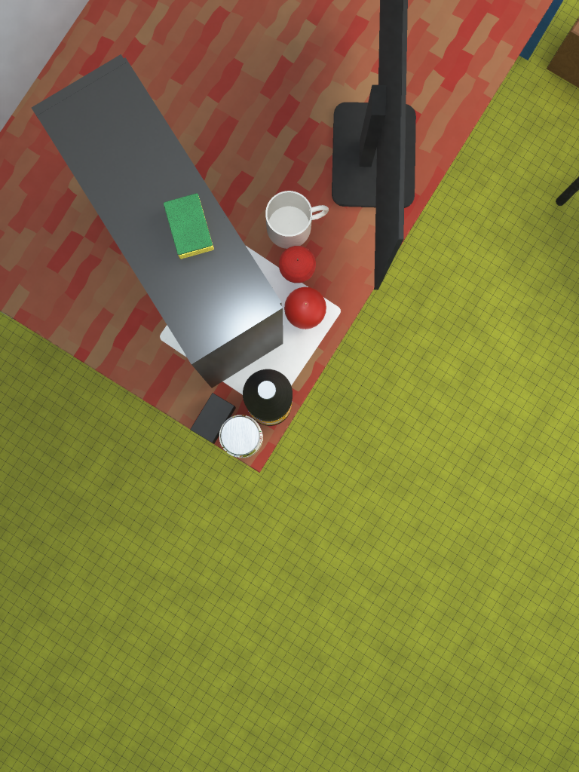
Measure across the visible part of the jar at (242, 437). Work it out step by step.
Physical size ≈ 8.1 cm
Edge pixels: (221, 426), (260, 446)
Apparent size = sqrt((260 - 221)^2 + (446 - 426)^2) = 44 px
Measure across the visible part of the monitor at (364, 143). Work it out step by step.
Physical size ≈ 16.8 cm
Edge pixels: (333, 143), (414, 145)
Apparent size = sqrt((414 - 333)^2 + (145 - 143)^2) = 81 px
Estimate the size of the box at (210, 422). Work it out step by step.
Physical size ≈ 8.3 cm
Edge pixels: (202, 436), (224, 399)
Apparent size = sqrt((224 - 202)^2 + (436 - 399)^2) = 43 px
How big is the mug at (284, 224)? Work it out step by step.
Physical size ≈ 10.7 cm
Edge pixels: (272, 240), (305, 197)
Apparent size = sqrt((305 - 272)^2 + (240 - 197)^2) = 54 px
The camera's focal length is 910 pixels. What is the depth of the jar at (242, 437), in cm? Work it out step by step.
Distance from the camera = focal length * physical size / apparent size = 910 * 8.1 / 44 = 167.5 cm
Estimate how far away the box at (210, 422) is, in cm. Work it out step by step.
Distance from the camera = focal length * physical size / apparent size = 910 * 8.3 / 43 = 175.7 cm
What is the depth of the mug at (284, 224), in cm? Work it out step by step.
Distance from the camera = focal length * physical size / apparent size = 910 * 10.7 / 54 = 180.3 cm
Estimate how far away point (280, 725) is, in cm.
265.5
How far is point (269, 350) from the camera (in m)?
1.81
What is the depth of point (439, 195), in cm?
281.1
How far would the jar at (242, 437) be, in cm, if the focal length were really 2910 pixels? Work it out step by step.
Distance from the camera = focal length * physical size / apparent size = 2910 * 8.1 / 44 = 535.7 cm
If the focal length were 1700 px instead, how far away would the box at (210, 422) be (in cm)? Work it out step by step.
Distance from the camera = focal length * physical size / apparent size = 1700 * 8.3 / 43 = 328.1 cm
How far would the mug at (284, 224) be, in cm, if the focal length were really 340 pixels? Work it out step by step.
Distance from the camera = focal length * physical size / apparent size = 340 * 10.7 / 54 = 67.4 cm
